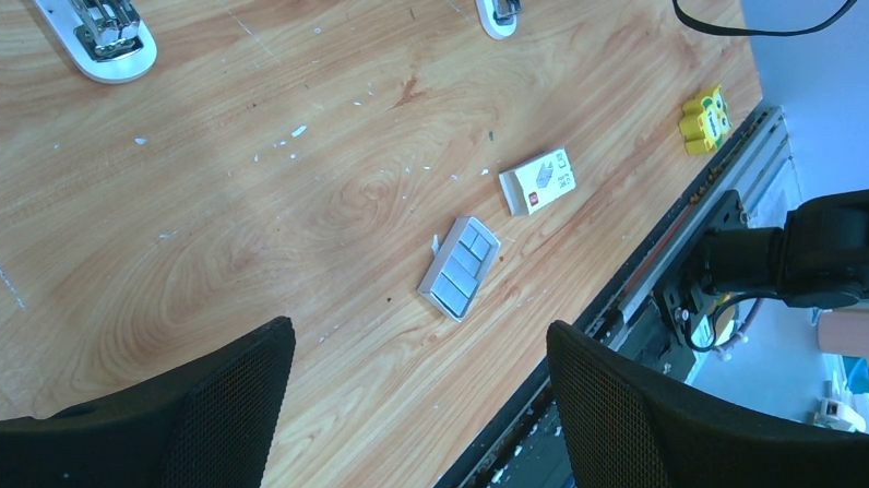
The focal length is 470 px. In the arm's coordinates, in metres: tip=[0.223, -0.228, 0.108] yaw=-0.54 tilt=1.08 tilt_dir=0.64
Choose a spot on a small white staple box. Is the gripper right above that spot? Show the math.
Small white staple box: pixel (538, 180)
Where the gripper would land: (299, 315)
Error right in the image ~ 0.152 m
Error up in the image ~ 0.090 m
Image right, in the arm's axes = (cos(yaw), sin(yaw)) = (cos(-0.54), sin(-0.54)) = (0.858, -0.514)
Image up, in the arm's axes = (-sin(yaw), cos(yaw)) = (0.514, 0.858)
Move = error right * image right + error up * image up = 0.152 * (0.858, -0.514) + 0.090 * (0.514, 0.858) = (0.177, -0.001) m
Goal = tip + move = (0.223, -0.228) + (0.177, -0.001) = (0.400, -0.229) m
Length of the move = sqrt(0.177**2 + (-0.001)**2) = 0.177 m
Lined up (within 0.02 m)? 0.177 >= 0.02, so no
